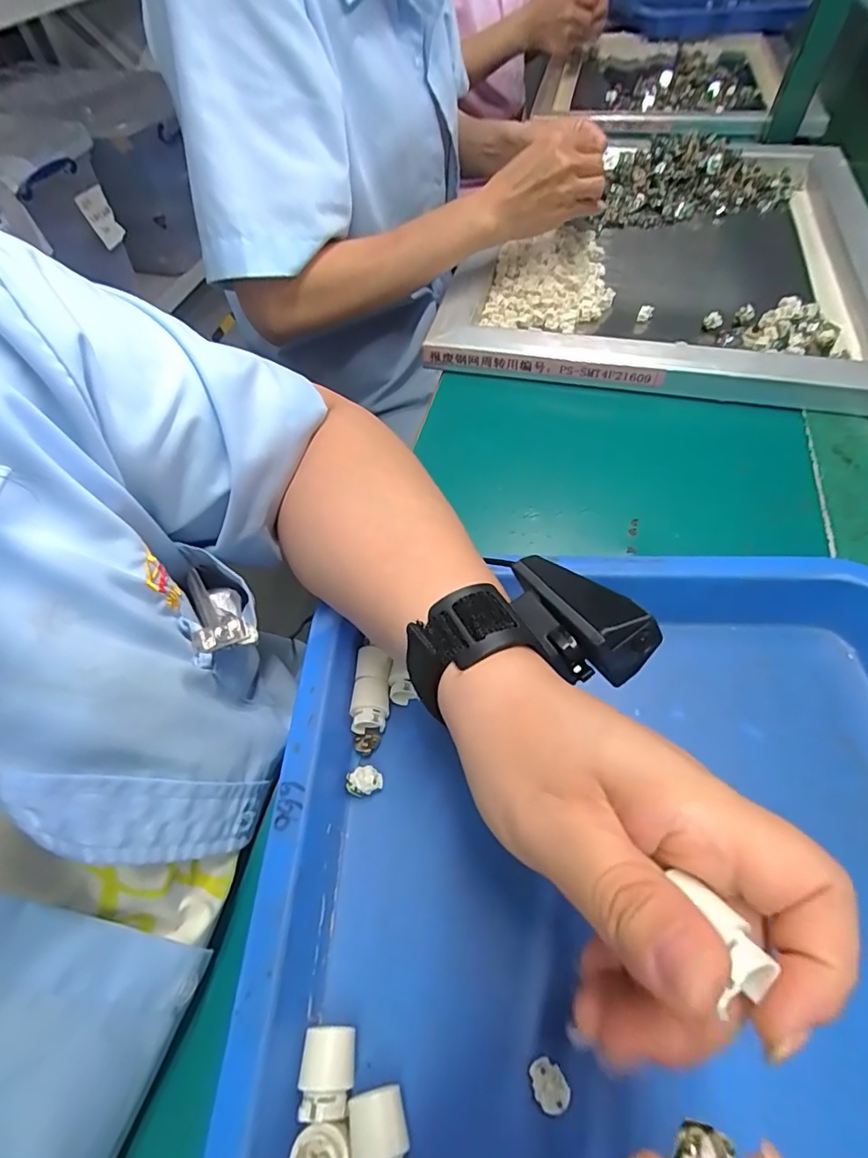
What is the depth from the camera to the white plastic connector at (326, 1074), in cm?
20.9
